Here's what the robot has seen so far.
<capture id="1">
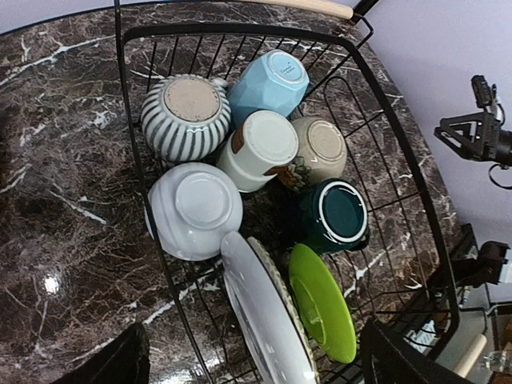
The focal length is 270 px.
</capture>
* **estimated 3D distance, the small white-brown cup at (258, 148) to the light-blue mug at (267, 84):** 7 cm
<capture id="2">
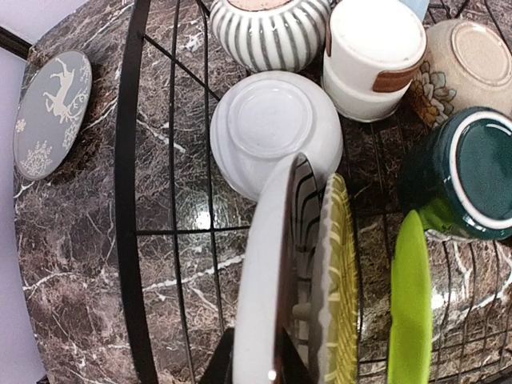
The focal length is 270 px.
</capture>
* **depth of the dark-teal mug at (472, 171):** 12 cm
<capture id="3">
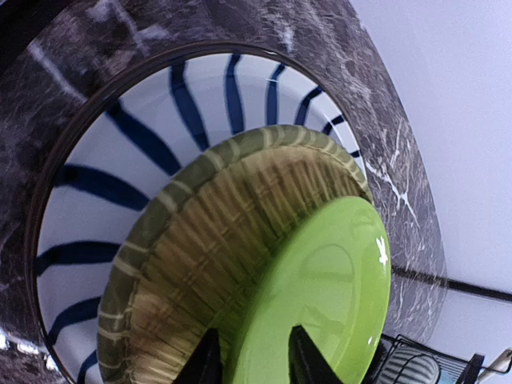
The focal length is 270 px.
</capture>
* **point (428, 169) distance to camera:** 40 cm
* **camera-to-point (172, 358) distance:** 9 cm
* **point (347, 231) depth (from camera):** 13 cm
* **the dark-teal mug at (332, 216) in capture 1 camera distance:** 28 cm
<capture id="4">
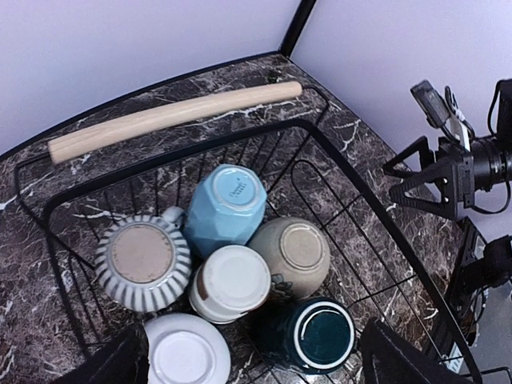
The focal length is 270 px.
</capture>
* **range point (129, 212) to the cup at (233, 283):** 20 cm
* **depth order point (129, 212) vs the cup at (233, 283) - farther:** point (129, 212)
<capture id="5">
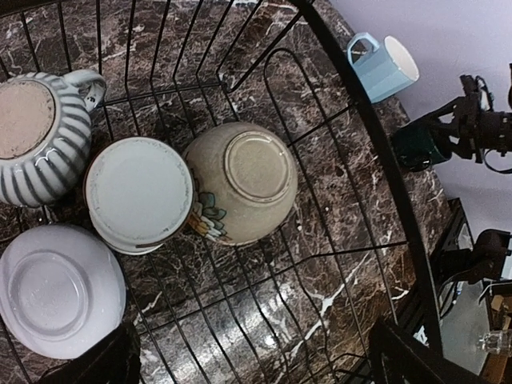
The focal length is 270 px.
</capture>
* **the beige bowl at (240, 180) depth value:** 20 cm
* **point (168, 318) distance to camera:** 23 cm
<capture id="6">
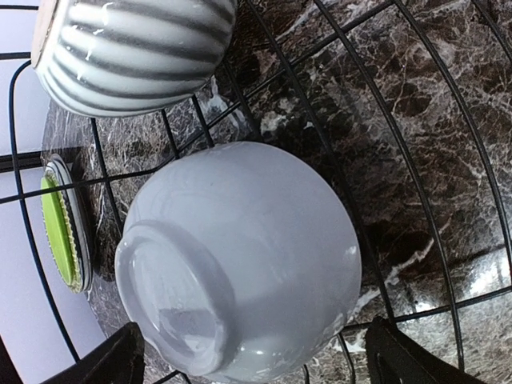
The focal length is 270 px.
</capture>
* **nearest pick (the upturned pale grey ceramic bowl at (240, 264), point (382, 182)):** the upturned pale grey ceramic bowl at (240, 264)
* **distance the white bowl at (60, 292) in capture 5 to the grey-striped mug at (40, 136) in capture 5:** 10 cm
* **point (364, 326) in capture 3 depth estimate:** 16 cm
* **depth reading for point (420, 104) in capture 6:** 9 cm
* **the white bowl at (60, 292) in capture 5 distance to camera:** 14 cm
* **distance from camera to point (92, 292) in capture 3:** 8 cm
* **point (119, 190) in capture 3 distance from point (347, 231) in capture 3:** 10 cm
